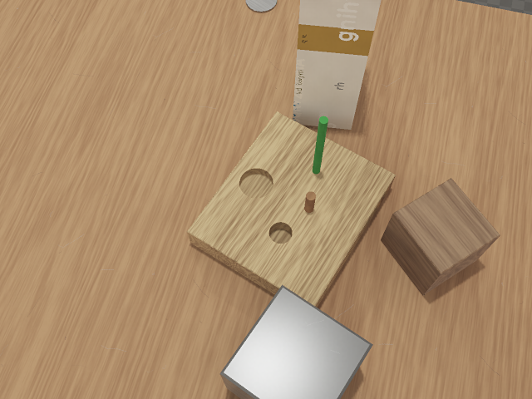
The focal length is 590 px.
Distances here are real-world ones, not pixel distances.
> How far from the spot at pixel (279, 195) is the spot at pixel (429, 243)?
approx. 8.9 cm
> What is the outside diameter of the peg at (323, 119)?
approx. 0.5 cm
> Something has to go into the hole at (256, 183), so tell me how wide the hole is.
approx. 2.0 cm
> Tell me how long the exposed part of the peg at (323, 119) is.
approx. 5.5 cm
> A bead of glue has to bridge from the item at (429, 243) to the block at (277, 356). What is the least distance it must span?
approx. 5.4 cm
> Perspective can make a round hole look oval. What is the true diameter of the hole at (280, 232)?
approx. 1.3 cm
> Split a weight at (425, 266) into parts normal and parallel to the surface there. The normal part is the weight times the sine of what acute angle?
approx. 0 deg
